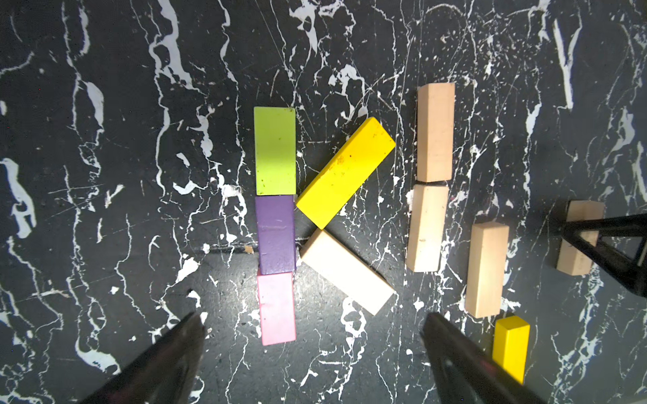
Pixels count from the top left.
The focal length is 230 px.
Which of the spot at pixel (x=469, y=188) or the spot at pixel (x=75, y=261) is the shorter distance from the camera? the spot at pixel (x=75, y=261)
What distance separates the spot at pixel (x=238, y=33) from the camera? around 0.165 meters
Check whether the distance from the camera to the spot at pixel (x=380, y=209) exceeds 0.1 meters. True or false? true
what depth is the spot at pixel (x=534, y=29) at around 0.206 meters
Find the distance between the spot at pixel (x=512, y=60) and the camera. around 0.207 meters
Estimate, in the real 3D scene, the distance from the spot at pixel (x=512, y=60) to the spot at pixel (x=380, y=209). around 0.177 meters
